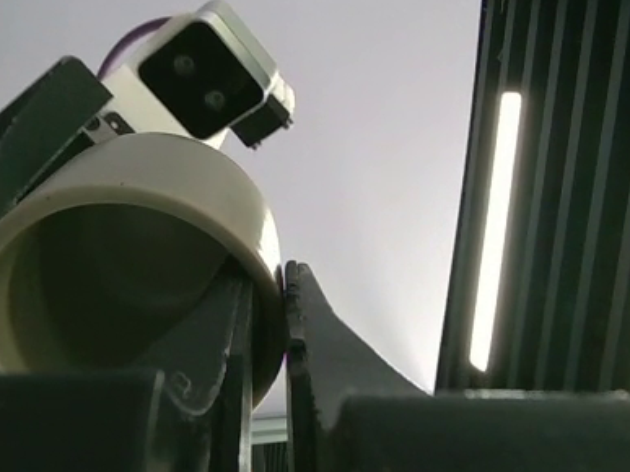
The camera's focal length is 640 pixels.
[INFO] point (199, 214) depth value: 0.123 m
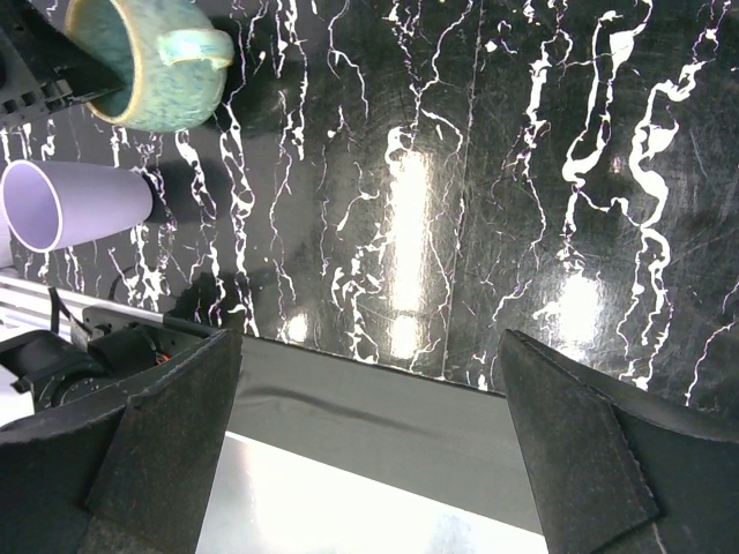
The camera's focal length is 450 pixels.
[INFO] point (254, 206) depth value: 0.416 m
